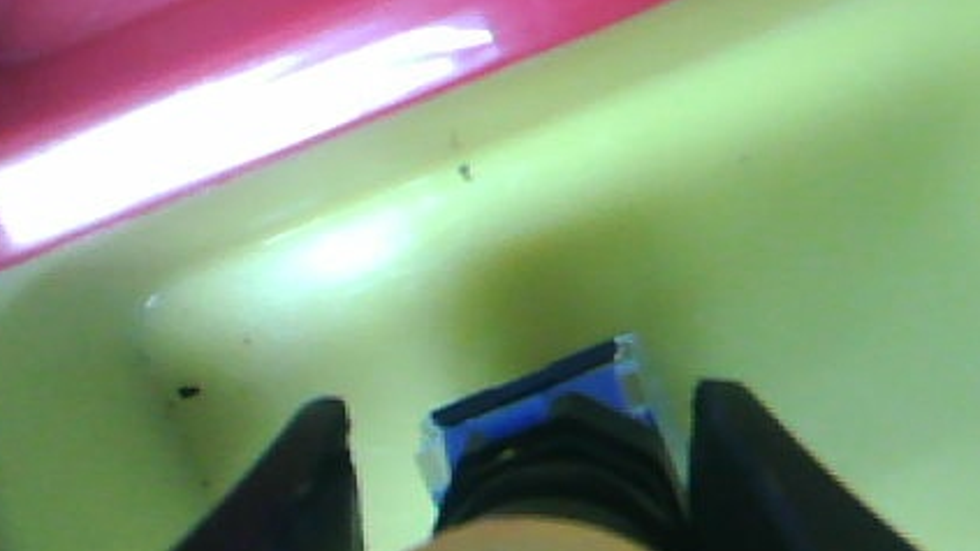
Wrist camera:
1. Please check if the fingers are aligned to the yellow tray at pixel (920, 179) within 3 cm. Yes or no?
no
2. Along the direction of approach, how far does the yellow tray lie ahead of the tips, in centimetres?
approx. 5.1 cm
